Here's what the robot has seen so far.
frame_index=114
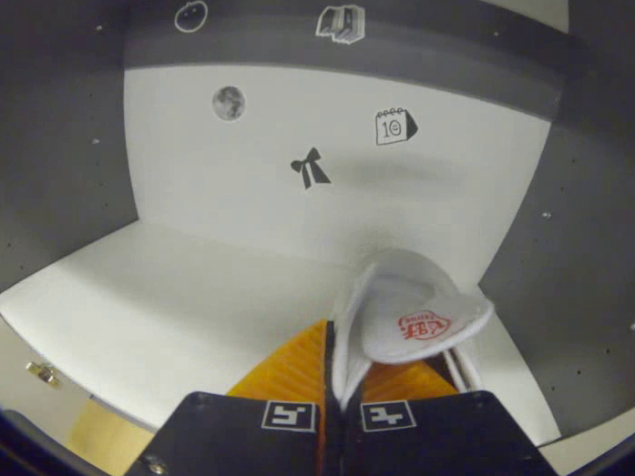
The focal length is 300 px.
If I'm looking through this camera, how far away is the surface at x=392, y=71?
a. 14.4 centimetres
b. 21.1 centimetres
b

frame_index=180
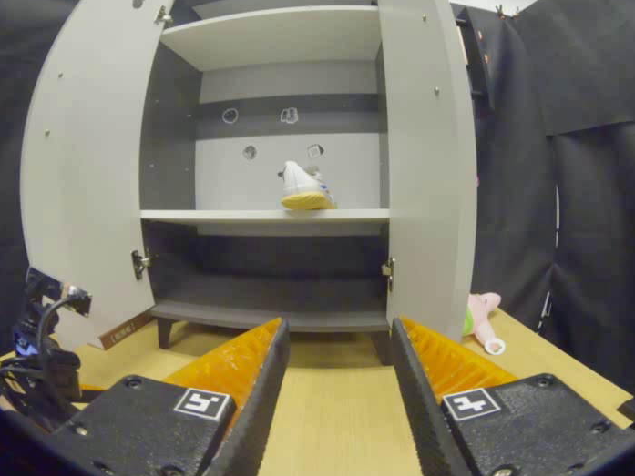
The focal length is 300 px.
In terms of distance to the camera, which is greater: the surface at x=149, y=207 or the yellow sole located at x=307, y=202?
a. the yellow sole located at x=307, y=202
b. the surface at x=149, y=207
b

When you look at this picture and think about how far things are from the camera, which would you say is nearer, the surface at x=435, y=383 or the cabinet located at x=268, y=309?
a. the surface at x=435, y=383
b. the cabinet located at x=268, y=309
a

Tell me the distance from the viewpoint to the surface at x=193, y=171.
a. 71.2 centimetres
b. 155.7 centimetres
a

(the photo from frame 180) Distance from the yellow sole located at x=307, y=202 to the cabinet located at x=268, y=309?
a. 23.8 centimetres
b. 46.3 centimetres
a

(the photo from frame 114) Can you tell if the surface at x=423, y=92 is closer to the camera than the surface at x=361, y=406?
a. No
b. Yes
a

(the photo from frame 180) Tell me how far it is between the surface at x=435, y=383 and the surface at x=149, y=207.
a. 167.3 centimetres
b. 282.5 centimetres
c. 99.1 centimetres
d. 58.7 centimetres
d

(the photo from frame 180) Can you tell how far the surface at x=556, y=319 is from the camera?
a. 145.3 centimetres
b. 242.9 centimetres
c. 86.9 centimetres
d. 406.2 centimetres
c

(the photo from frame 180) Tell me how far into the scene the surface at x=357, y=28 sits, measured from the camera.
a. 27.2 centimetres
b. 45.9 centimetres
b

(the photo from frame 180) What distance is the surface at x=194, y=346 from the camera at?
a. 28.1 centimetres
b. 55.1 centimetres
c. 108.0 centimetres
b

